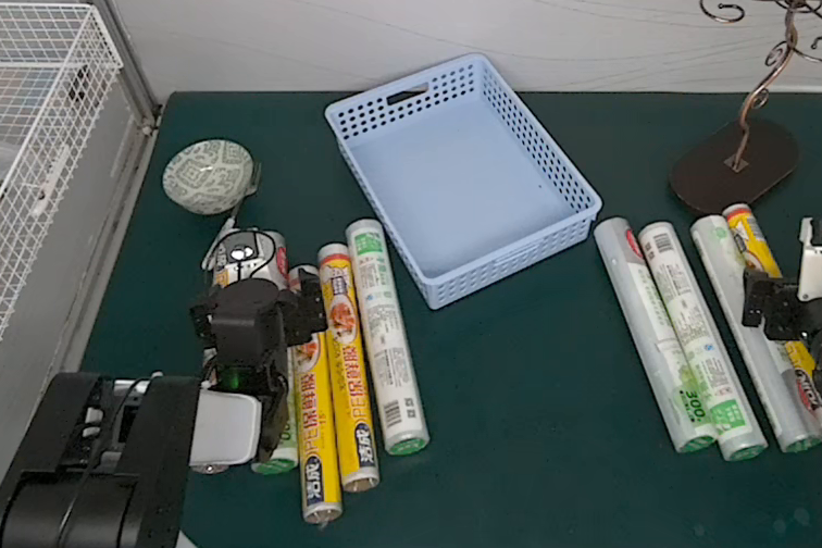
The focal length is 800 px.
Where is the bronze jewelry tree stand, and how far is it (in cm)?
(740, 160), 113.4 cm
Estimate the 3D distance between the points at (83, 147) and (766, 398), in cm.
76.4
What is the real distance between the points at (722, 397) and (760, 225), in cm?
27.0
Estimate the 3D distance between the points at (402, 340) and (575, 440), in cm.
22.9
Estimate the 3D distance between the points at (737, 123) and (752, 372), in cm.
32.6
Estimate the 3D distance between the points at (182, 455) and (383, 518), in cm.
39.5
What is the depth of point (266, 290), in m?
0.758
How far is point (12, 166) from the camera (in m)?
0.638
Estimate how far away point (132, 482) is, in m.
0.467
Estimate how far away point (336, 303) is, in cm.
96.3
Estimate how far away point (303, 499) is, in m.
0.822
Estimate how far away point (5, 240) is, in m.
0.633
